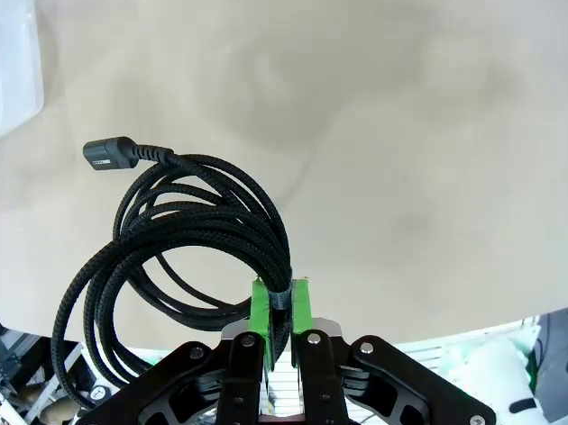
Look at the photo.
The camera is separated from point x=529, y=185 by 29.5 centimeters.
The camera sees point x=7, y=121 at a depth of 29.9 centimeters.
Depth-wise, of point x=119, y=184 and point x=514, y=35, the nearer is point x=514, y=35.
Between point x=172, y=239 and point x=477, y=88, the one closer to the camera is point x=172, y=239.
